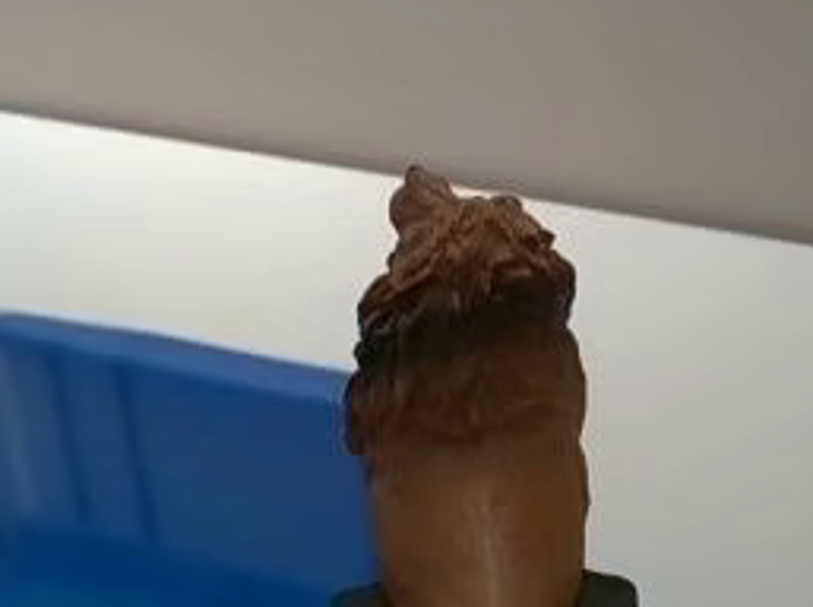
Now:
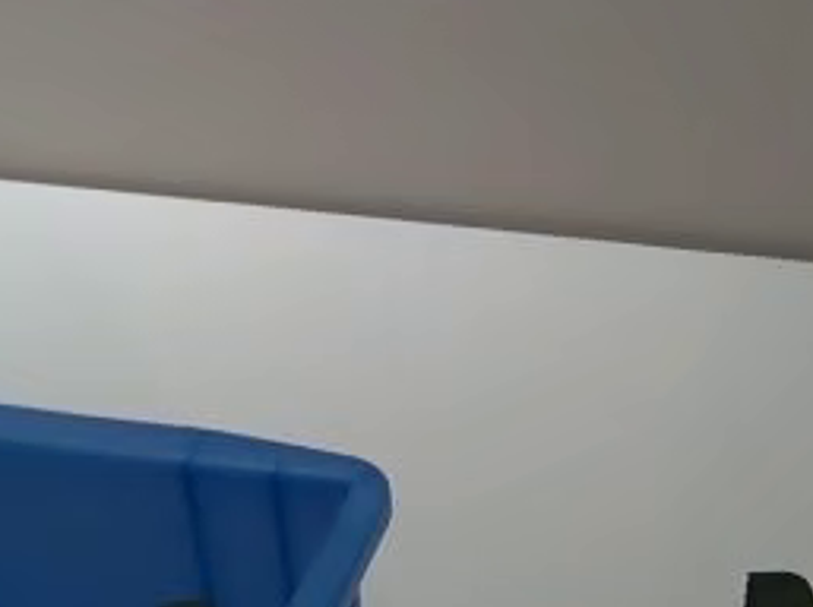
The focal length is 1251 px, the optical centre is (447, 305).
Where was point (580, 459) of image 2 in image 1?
[726, 442]
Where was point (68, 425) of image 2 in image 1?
[252, 366]
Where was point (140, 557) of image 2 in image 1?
[310, 497]
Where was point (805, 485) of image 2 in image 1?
out of view
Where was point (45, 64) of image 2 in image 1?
[219, 29]
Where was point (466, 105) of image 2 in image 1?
[626, 90]
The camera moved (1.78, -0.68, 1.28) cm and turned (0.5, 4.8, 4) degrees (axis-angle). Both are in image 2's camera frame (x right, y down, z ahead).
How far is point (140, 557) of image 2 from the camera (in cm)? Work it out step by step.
Match in image 1: (310, 497)
Lens distortion: small
Corrected for the turn = (310, 497) rotated by (-0.5, -4.8, -4) degrees = (217, 524)
Disparity in x = 217 - 140 = 77 px
Pixels from centre = 217 - 447 = -230 px
Depth = (focal length × move right - pixels from centre × move ahead) / disparity = (1251 × 1.78 - (-230) × 1.28) / 77 = (2226.78 - (-294.4)) / 77 = 2521.18 / 77 = 32.7 cm
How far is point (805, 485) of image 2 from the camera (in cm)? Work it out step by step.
Match in image 1: out of view, so can't triangulate
Estimated depth ≈ 40.0 cm
